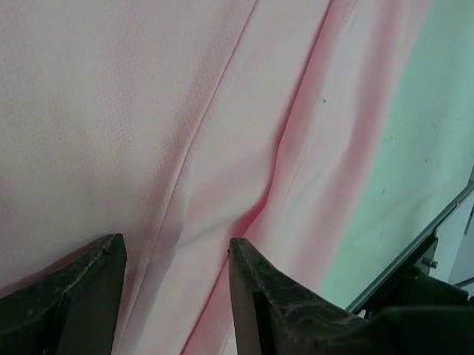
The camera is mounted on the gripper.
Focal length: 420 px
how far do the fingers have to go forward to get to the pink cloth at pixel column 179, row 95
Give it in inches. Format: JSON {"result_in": 1.7}
